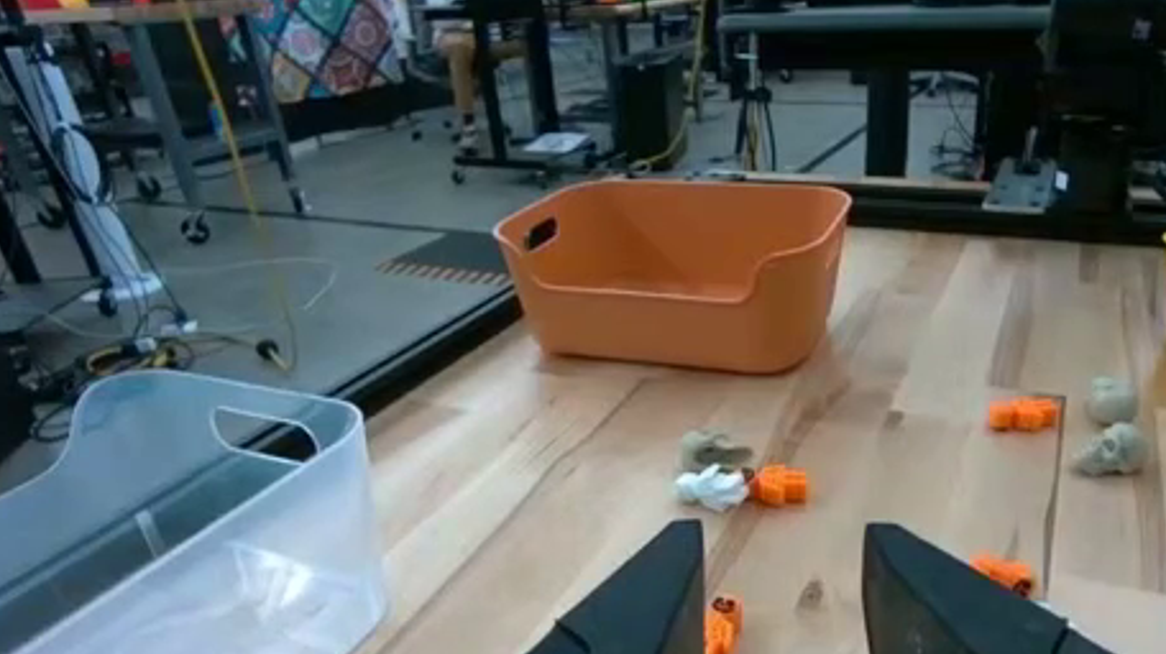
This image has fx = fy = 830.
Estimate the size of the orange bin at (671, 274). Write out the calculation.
Actual size ≈ 19.1 cm
Opposite edges: (511, 268), (835, 281)
Size in pixels = √((835 − 511)² + (281 − 268)²) = 324 px
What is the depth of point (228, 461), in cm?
35.0
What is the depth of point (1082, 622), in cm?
29.9
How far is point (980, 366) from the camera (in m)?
0.48
